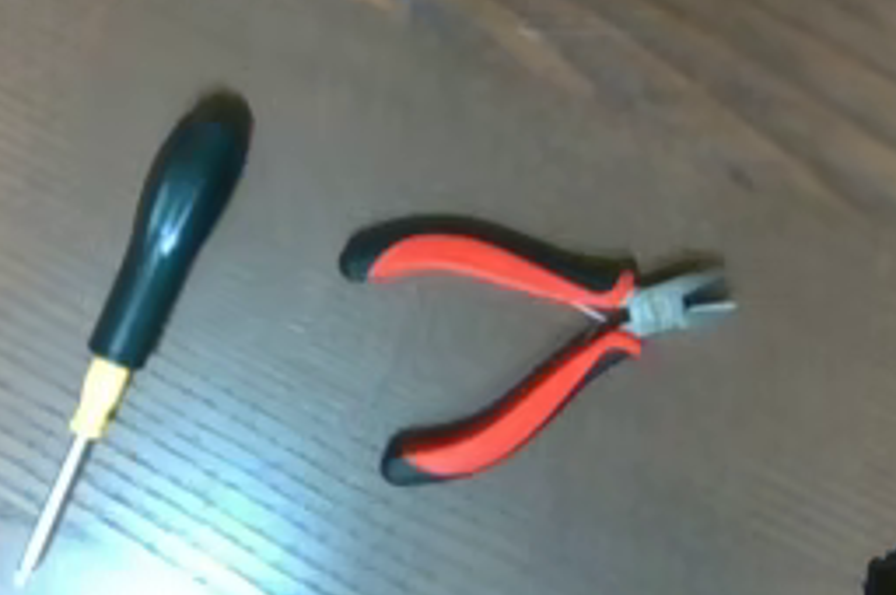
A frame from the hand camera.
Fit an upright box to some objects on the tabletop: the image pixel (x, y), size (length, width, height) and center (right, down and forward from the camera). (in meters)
1. black screwdriver: [197, 169]; [0.150, 0.023, 0.018]; [-0.094, 0.012, 0.327] m

